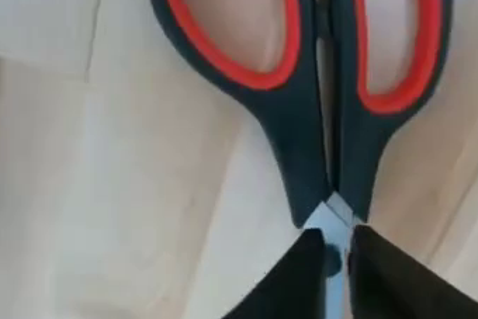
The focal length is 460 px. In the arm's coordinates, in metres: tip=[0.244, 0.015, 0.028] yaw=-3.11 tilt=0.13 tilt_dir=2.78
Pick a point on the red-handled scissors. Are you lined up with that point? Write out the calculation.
Red-handled scissors: at (309, 69)
Going straight down, the gripper lands at: (319, 197)
Error right in the picture ~ -0.003 m
Error up in the picture ~ 0.036 m
Picture right, in the arm's axes = (cos(yaw), sin(yaw)) = (cos(-3.11), sin(-3.11)) = (-1.000, -0.032)
Picture up, in the arm's axes = (-sin(yaw), cos(yaw)) = (0.032, -1.000)
Move = error right * picture right + error up * picture up = -0.003 * (-1.000, -0.032) + 0.036 * (0.032, -1.000) = (0.004, -0.036) m
Target = tip + move = (0.244, 0.015) + (0.004, -0.036) = (0.248, -0.021) m
Distance to move = sqrt(0.004**2 + (-0.036)**2) = 0.036 m
Lined up (within 0.02 m)? 0.036 >= 0.02, so no
